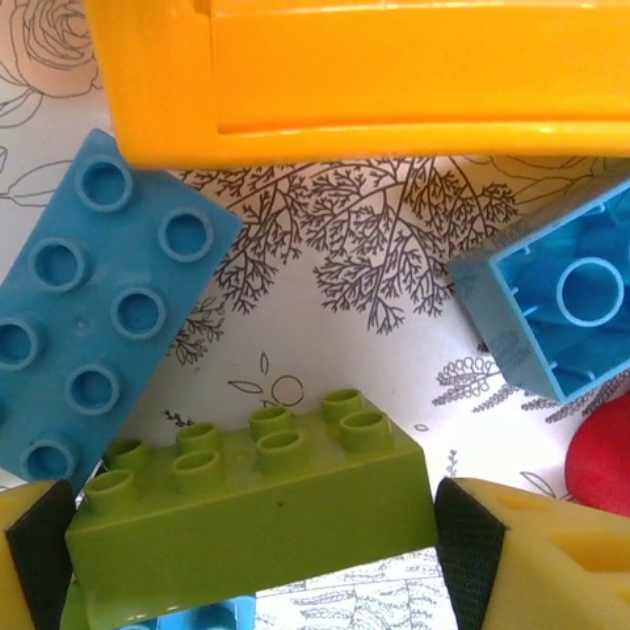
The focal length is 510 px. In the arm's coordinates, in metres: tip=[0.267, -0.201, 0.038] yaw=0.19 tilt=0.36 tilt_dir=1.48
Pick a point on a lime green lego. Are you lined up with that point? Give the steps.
Lime green lego: at (253, 505)
Spot straight below the gripper: (254, 502)
Gap right in the picture ≈ -0.001 m
Gap up in the picture ≈ 0.003 m
Picture right, in the arm's axes = (cos(yaw), sin(yaw)) = (cos(0.19), sin(0.19)) = (0.982, 0.189)
Picture up, in the arm's axes = (-sin(yaw), cos(yaw)) = (-0.189, 0.982)
Move = gap right × picture right + gap up × picture up = -0.001 × (0.982, 0.189) + 0.003 × (-0.189, 0.982) = (-0.002, 0.003) m
New position = tip + move = (0.267, -0.201) + (-0.002, 0.003) = (0.265, -0.198) m
Length of the move = √((-0.002)² + 0.003²) = 0.004 m
Lined up (within 0.02 m)? 0.004 < 0.02, so yes
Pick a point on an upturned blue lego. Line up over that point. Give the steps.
Upturned blue lego: at (582, 295)
Spot straight below the gripper: (254, 502)
Gap right in the picture ≈ 0.067 m
Gap up in the picture ≈ 0.036 m
Picture right, in the arm's axes = (cos(yaw), sin(yaw)) = (cos(0.19), sin(0.19)) = (0.982, 0.189)
Picture up, in the arm's axes = (-sin(yaw), cos(yaw)) = (-0.189, 0.982)
Move = gap right × picture right + gap up × picture up = 0.067 × (0.982, 0.189) + 0.036 × (-0.189, 0.982) = (0.059, 0.048) m
New position = tip + move = (0.267, -0.201) + (0.059, 0.048) = (0.326, -0.153) m
Length of the move = √(0.059² + 0.048²) = 0.076 m
Lined up to begin with (within 0.02 m)? 0.076 ≥ 0.02, so no
